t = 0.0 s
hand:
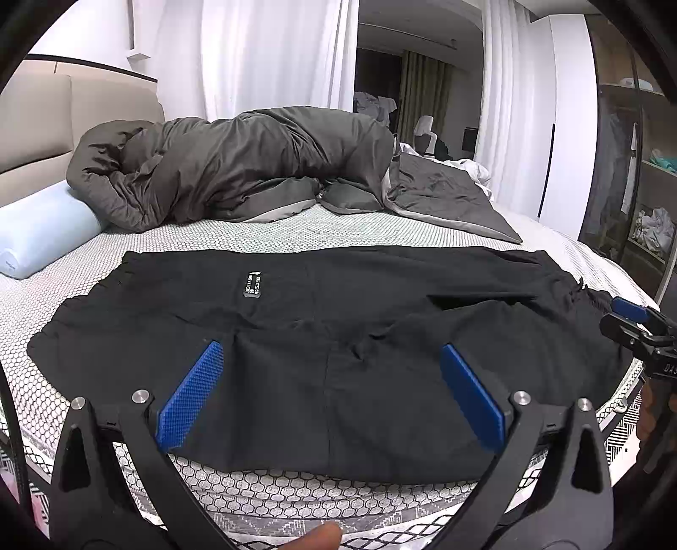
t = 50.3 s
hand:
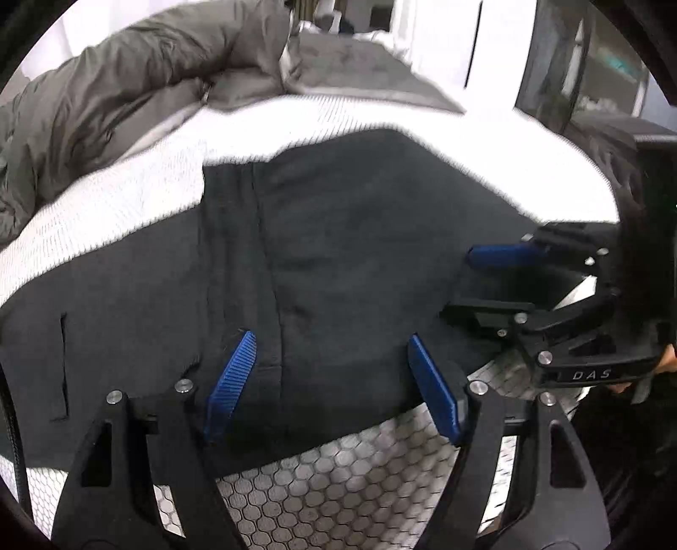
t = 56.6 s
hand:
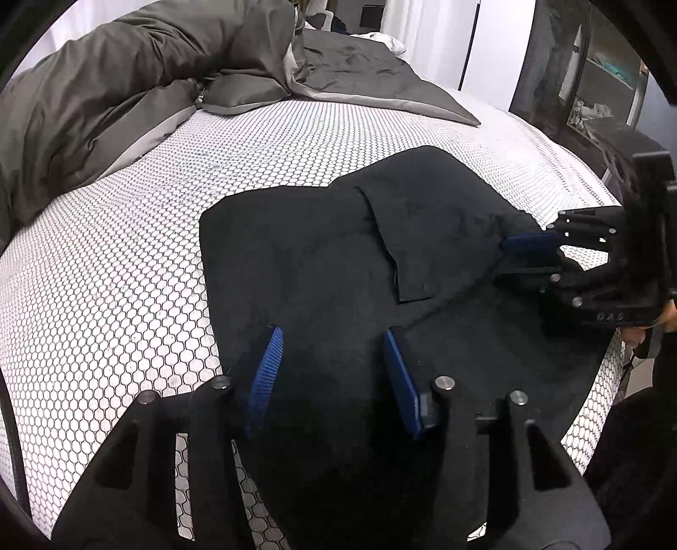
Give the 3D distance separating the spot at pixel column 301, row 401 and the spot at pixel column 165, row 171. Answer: 329 mm
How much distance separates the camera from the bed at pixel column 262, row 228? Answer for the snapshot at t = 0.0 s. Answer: 617 mm
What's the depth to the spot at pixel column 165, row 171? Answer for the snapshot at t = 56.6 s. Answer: 281 mm
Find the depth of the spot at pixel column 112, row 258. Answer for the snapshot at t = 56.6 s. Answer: 176 mm
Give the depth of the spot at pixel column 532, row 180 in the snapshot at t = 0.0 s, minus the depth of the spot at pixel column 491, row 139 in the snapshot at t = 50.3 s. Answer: 1657 mm
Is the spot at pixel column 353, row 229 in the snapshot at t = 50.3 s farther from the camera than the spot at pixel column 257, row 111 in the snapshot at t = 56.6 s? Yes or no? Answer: no
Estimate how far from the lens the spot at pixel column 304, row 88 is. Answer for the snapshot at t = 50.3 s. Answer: 512 mm
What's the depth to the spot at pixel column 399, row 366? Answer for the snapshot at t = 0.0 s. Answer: 226 mm
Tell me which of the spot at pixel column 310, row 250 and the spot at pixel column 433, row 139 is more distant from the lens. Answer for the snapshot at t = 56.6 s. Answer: the spot at pixel column 433, row 139
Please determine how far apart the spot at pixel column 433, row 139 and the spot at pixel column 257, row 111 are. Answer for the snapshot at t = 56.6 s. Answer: 321 mm
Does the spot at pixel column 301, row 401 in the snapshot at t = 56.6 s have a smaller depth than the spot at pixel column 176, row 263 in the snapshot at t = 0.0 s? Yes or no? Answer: yes
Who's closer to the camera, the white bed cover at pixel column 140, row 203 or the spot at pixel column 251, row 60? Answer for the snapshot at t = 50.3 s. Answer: the white bed cover at pixel column 140, row 203
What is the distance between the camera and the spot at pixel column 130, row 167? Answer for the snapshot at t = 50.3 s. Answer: 329 mm
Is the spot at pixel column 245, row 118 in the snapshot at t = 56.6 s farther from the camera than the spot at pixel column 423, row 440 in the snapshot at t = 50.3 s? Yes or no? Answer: yes
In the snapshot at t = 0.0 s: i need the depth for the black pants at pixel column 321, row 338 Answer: 260 mm
